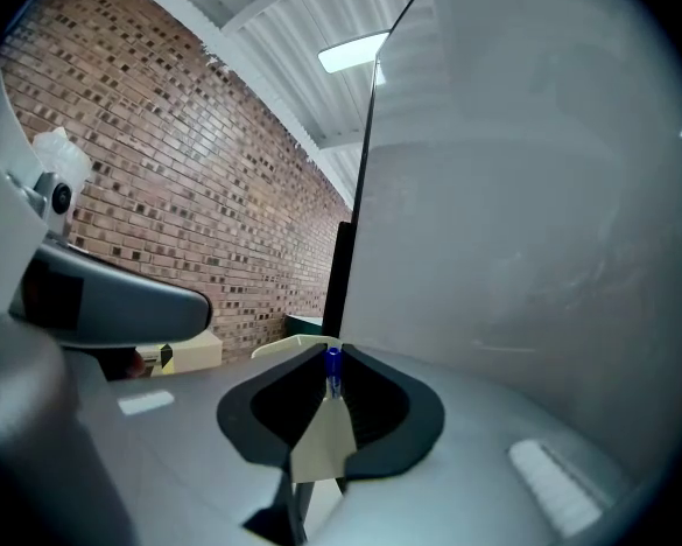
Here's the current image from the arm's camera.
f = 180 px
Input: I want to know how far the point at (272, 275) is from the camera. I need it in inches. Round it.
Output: Roughly 66 inches.
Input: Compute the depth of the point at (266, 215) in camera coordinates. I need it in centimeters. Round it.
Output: Roughly 150 centimeters.
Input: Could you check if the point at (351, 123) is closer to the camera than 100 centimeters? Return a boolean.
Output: False
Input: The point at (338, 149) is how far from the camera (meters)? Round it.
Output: Roughly 2.12 meters.
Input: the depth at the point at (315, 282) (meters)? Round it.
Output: Roughly 2.47 meters.
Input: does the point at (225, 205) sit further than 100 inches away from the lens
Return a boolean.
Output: False
